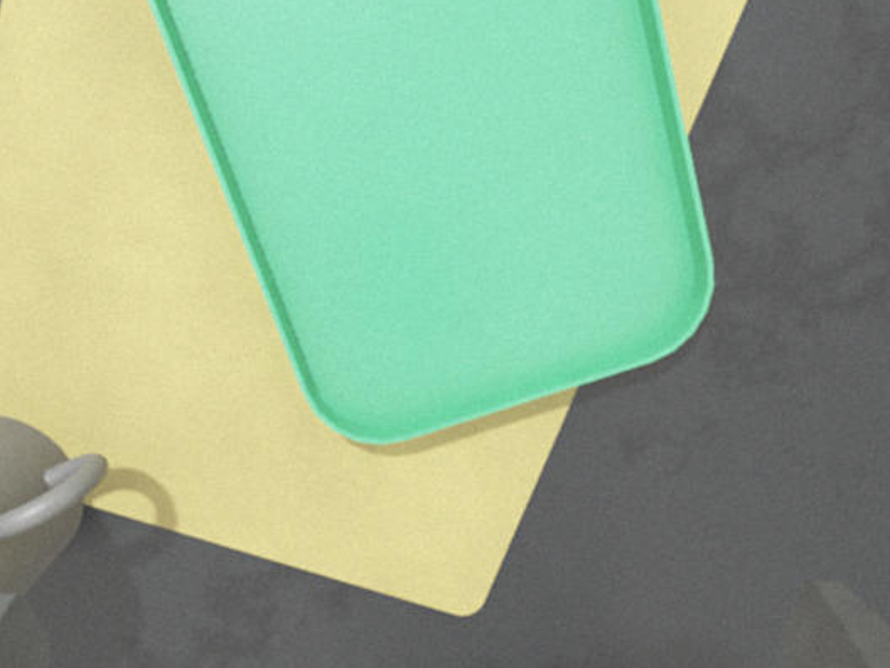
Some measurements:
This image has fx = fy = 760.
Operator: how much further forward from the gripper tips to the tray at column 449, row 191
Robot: 26.2 centimeters.
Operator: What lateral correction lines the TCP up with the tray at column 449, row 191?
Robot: Right by 1.5 centimeters.
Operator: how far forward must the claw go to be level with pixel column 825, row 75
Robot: 28.5 centimeters.
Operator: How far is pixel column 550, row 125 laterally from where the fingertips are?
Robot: Right by 5.9 centimeters.
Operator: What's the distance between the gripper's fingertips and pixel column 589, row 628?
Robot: 33.8 centimeters.
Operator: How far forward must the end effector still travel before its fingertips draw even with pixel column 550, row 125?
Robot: 27.2 centimeters.
